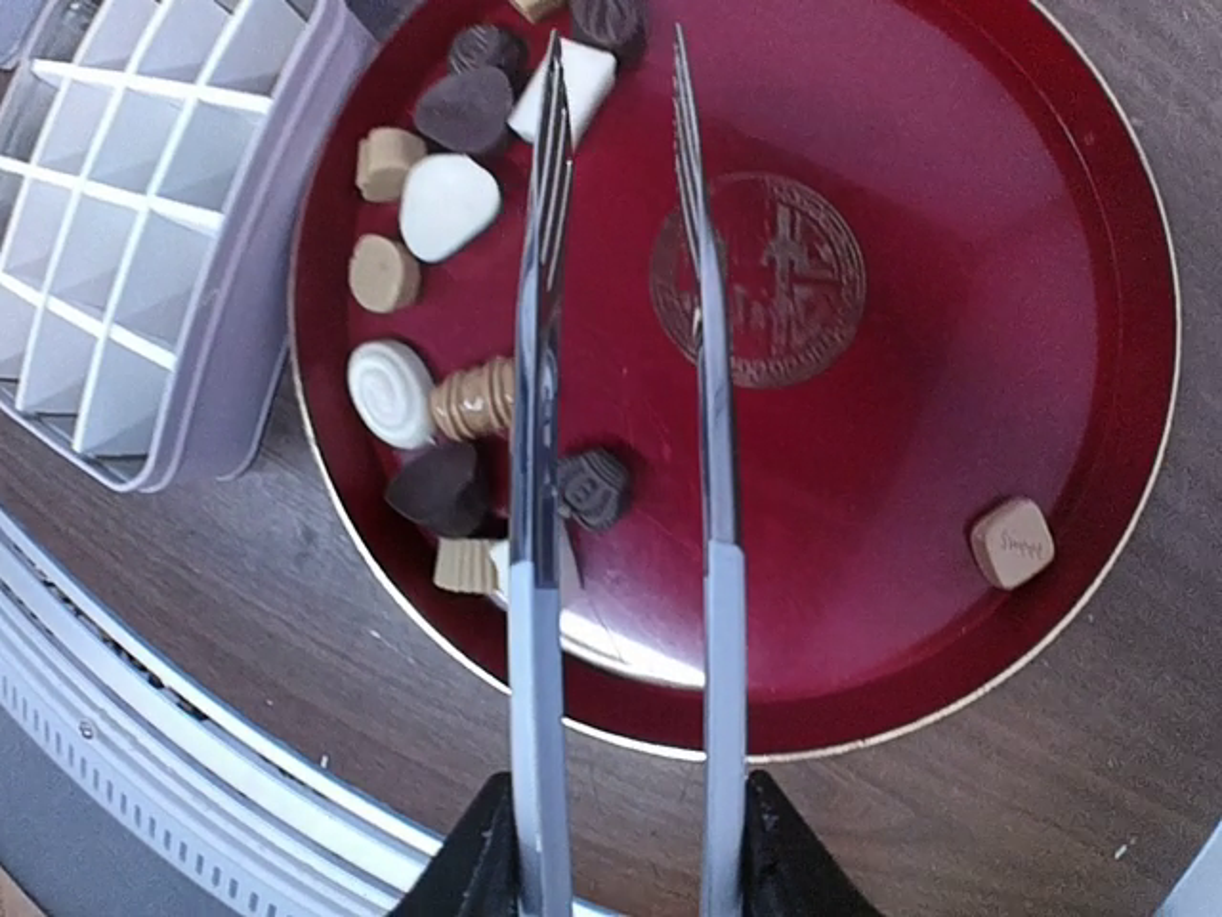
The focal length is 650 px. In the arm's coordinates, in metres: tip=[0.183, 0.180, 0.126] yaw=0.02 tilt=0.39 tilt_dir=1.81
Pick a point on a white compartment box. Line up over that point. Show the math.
White compartment box: at (214, 161)
Spot straight below the gripper: (661, 609)
Gap right in the picture ≈ -0.148 m
Gap up in the picture ≈ 0.156 m
Picture right, in the arm's axes = (cos(yaw), sin(yaw)) = (cos(0.02), sin(0.02)) = (1.000, 0.020)
Picture up, in the arm's axes = (-sin(yaw), cos(yaw)) = (-0.020, 1.000)
Move = gap right × picture right + gap up × picture up = -0.148 × (1.000, 0.020) + 0.156 × (-0.020, 1.000) = (-0.151, 0.153) m
Target = tip + move = (0.183, 0.180) + (-0.151, 0.153) = (0.032, 0.333) m
Distance to move = √((-0.151)² + 0.153²) = 0.215 m
Already lined up (within 0.02 m)? 0.215 ≥ 0.02, so no
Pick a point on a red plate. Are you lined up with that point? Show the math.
Red plate: at (936, 199)
Spot straight below the gripper: (661, 609)
Gap right in the picture ≈ 0.097 m
Gap up in the picture ≈ 0.136 m
Picture right, in the arm's axes = (cos(yaw), sin(yaw)) = (cos(0.02), sin(0.02)) = (1.000, 0.020)
Picture up, in the arm's axes = (-sin(yaw), cos(yaw)) = (-0.020, 1.000)
Move = gap right × picture right + gap up × picture up = 0.097 × (1.000, 0.020) + 0.136 × (-0.020, 1.000) = (0.094, 0.138) m
Target = tip + move = (0.183, 0.180) + (0.094, 0.138) = (0.277, 0.318) m
Distance to move = √(0.094² + 0.138²) = 0.167 m
Lined up (within 0.02 m)? 0.167 ≥ 0.02, so no
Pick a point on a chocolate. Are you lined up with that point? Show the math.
Chocolate: at (464, 109)
Spot straight below the gripper: (661, 609)
Gap right in the picture ≈ -0.059 m
Gap up in the picture ≈ 0.164 m
Picture right, in the arm's axes = (cos(yaw), sin(yaw)) = (cos(0.02), sin(0.02)) = (1.000, 0.020)
Picture up, in the arm's axes = (-sin(yaw), cos(yaw)) = (-0.020, 1.000)
Move = gap right × picture right + gap up × picture up = -0.059 × (1.000, 0.020) + 0.164 × (-0.020, 1.000) = (-0.062, 0.163) m
Target = tip + move = (0.183, 0.180) + (-0.062, 0.163) = (0.121, 0.343) m
Distance to move = √((-0.062)² + 0.163²) = 0.174 m
Lined up (within 0.02 m)? 0.174 ≥ 0.02, so no
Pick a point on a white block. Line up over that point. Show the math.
White block: at (587, 65)
Spot straight below the gripper: (661, 609)
Gap right in the picture ≈ -0.018 m
Gap up in the picture ≈ 0.176 m
Picture right, in the arm's axes = (cos(yaw), sin(yaw)) = (cos(0.02), sin(0.02)) = (1.000, 0.020)
Picture up, in the arm's axes = (-sin(yaw), cos(yaw)) = (-0.020, 1.000)
Move = gap right × picture right + gap up × picture up = -0.018 × (1.000, 0.020) + 0.176 × (-0.020, 1.000) = (-0.022, 0.176) m
Target = tip + move = (0.183, 0.180) + (-0.022, 0.176) = (0.161, 0.356) m
Distance to move = √((-0.022)² + 0.176²) = 0.177 m
Already lined up (within 0.02 m)? 0.177 ≥ 0.02, so no
